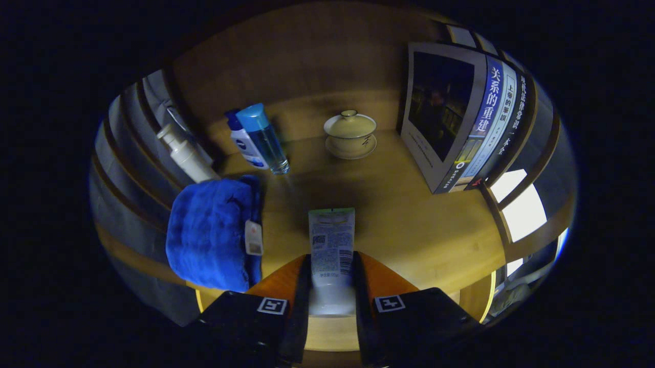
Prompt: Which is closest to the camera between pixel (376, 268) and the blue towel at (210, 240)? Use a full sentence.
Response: Weighing pixel (376, 268) against the blue towel at (210, 240) for camera distance, the nearer is pixel (376, 268).

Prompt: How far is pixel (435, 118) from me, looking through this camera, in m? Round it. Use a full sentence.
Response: The camera is separated from pixel (435, 118) by 0.17 meters.

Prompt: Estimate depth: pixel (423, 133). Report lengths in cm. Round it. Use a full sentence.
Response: Pixel (423, 133) appears at a camera distance of 22 centimeters.

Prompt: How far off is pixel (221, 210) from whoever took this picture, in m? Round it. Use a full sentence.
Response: In camera coordinates, pixel (221, 210) has a depth of 0.18 meters.

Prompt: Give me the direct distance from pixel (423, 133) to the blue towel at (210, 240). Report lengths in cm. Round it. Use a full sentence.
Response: The estimated distance from the blue towel at (210, 240) to pixel (423, 133) is 36 centimeters.

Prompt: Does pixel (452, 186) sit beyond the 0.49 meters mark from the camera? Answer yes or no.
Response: no

